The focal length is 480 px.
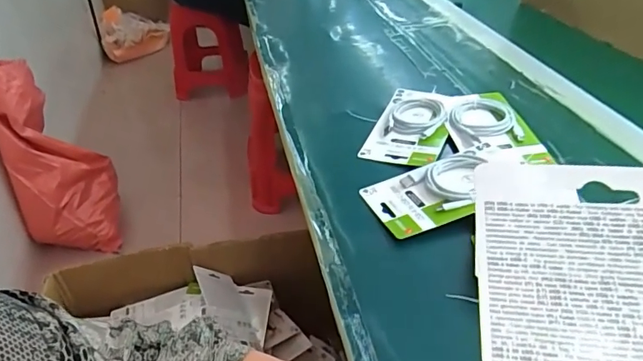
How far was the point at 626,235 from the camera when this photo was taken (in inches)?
8.52

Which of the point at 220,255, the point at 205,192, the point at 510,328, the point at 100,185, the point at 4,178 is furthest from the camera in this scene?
the point at 205,192

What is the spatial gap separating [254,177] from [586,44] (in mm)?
1059

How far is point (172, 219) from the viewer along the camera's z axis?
2323 mm

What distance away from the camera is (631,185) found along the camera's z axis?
0.224 m

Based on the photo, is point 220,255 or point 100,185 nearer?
point 220,255

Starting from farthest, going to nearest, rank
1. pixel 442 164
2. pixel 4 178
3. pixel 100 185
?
pixel 100 185 > pixel 4 178 > pixel 442 164

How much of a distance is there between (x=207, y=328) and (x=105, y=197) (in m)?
1.396

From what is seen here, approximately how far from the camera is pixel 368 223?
55.3 cm

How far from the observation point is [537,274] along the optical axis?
0.214 meters

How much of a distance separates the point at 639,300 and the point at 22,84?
1.532m

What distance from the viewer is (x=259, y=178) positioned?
165.4cm

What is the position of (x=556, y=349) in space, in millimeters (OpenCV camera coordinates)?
(93, 67, 205)

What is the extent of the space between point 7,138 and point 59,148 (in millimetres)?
145

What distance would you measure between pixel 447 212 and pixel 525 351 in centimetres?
33.4

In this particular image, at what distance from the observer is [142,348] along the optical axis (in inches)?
12.18

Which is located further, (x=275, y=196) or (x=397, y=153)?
(x=275, y=196)

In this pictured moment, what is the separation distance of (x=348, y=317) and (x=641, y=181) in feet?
0.928

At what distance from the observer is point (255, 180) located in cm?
166.4

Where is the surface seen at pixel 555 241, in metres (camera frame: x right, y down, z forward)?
(0.099, 0.026, 0.218)

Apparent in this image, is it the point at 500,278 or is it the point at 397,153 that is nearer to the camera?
the point at 500,278

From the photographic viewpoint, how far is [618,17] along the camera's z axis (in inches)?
54.04

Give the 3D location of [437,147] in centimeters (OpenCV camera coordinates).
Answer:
(14.9, -4.4, 64.5)
